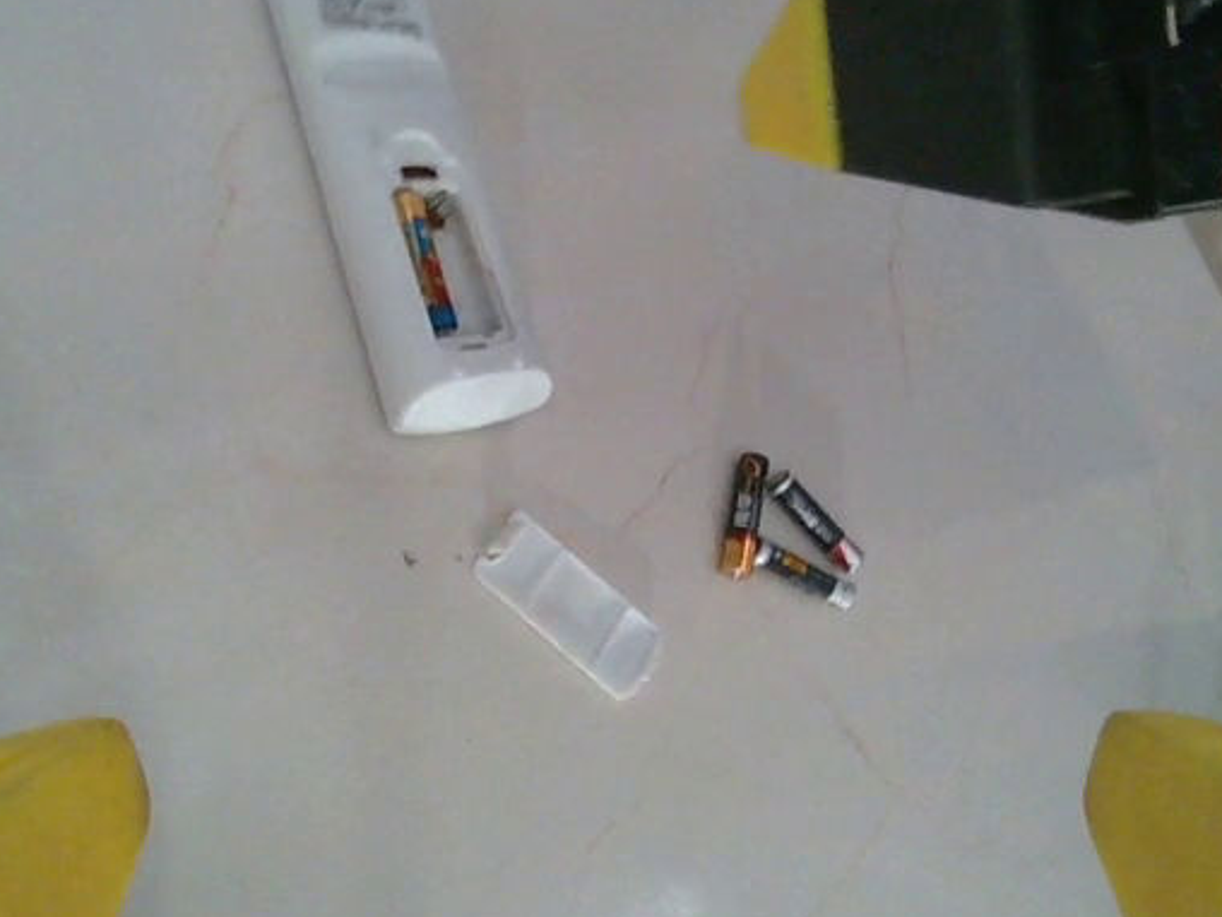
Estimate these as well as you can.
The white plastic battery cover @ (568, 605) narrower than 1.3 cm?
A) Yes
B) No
B
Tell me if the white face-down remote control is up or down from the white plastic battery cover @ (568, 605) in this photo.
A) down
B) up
B
